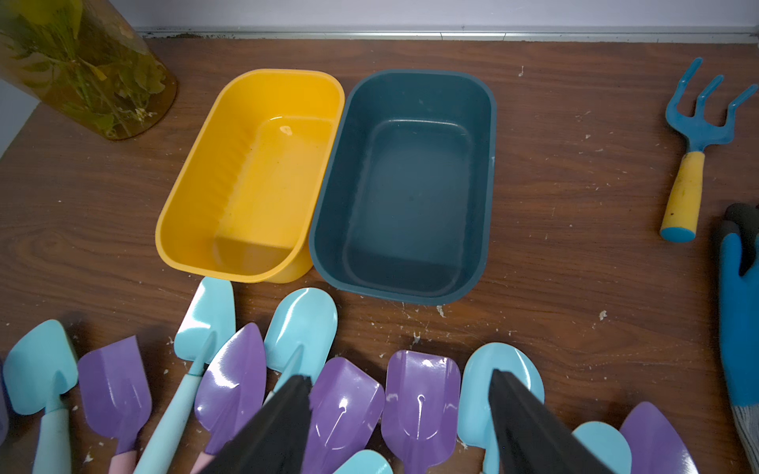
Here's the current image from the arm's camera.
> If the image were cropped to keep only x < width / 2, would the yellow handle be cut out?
yes
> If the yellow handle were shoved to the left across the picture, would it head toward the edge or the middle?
the middle
